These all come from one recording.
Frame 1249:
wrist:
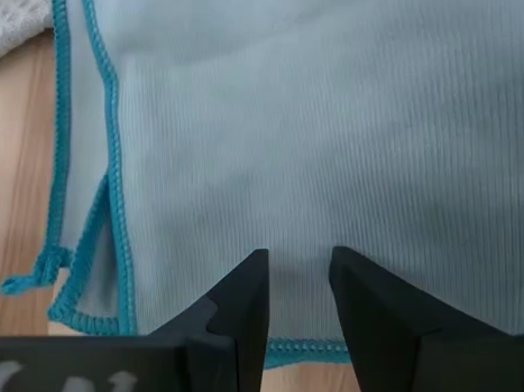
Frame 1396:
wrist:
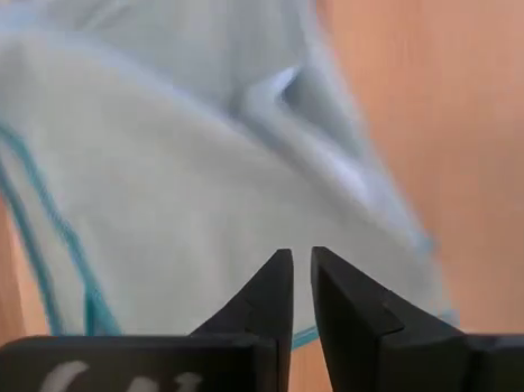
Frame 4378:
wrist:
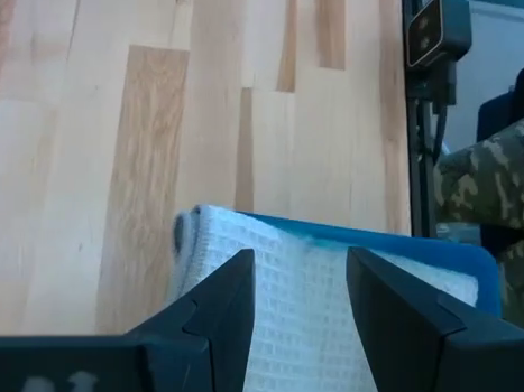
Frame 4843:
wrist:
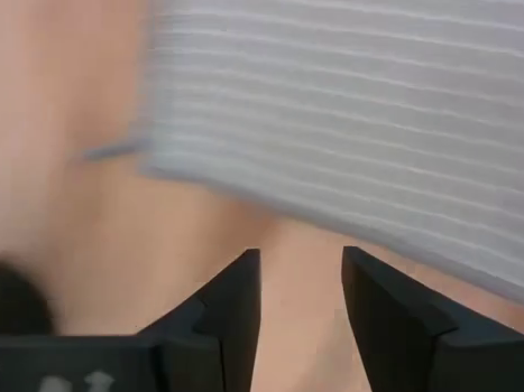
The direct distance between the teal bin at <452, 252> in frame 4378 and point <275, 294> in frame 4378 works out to 114 millimeters.
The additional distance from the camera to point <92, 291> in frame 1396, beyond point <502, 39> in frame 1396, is 39 millimeters.
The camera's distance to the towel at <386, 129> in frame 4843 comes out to 144 millimeters.
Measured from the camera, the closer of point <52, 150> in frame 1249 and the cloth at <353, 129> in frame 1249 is the cloth at <353, 129> in frame 1249.
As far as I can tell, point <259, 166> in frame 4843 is 165 millimeters from the camera.
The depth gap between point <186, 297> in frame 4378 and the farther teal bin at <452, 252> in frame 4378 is 147 millimeters.
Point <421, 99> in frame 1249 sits 98 millimeters from the camera.
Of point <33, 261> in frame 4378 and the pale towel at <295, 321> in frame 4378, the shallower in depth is the pale towel at <295, 321> in frame 4378.
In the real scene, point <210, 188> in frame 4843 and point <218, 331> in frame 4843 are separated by 121 millimeters, point to point.
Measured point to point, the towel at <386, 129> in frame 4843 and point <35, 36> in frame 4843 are 183 millimeters apart.
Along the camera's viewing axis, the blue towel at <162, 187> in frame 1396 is 179 millimeters out.
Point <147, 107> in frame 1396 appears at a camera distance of 174 millimeters.
